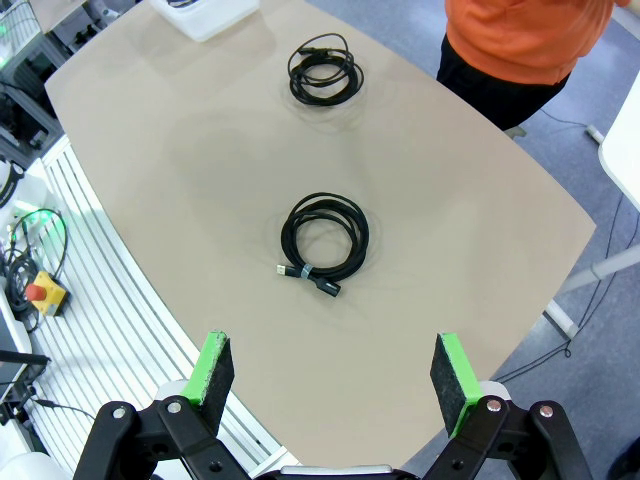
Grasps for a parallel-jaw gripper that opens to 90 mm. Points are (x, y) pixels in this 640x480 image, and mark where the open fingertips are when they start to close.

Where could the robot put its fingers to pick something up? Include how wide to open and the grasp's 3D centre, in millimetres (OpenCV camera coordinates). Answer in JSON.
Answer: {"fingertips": [[342, 238], [374, 229]], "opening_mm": 48, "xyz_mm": [53, -20, 522]}

